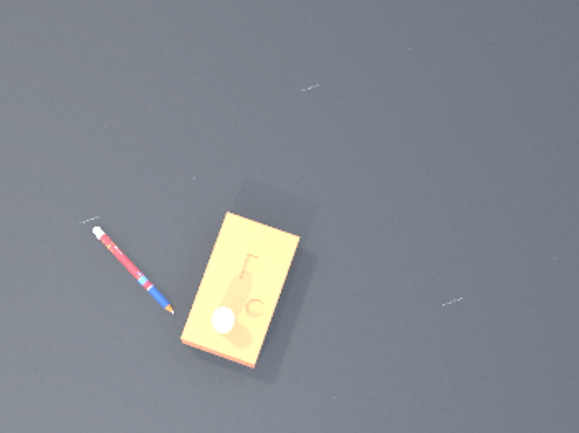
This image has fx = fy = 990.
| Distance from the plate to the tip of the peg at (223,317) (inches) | 1.4 in |
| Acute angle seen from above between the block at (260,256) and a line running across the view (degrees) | 71 deg |
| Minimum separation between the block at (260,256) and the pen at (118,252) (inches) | 0.7 in |
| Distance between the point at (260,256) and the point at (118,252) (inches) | 5.8 in |
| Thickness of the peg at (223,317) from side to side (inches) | 0.8 in |
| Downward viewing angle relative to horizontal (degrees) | 75 deg |
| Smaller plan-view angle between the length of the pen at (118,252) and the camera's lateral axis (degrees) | 46 deg |
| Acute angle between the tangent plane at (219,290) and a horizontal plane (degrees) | 0 deg |
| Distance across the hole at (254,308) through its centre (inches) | 0.7 in |
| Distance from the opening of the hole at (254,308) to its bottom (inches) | 0.2 in |
